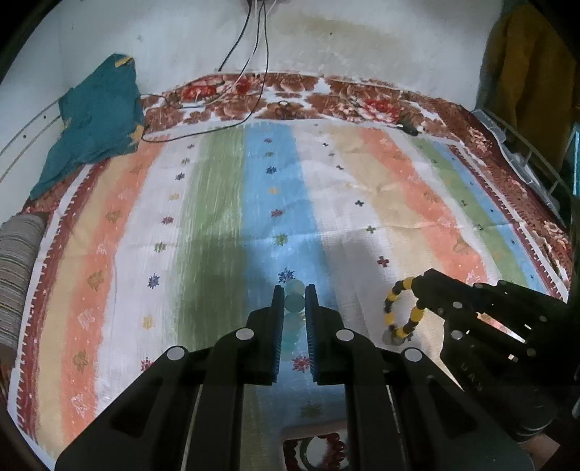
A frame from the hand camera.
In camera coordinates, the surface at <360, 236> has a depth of 13.3 inches.
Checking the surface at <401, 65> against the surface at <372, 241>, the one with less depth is the surface at <372, 241>.
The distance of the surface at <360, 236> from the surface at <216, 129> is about 18.4 inches.
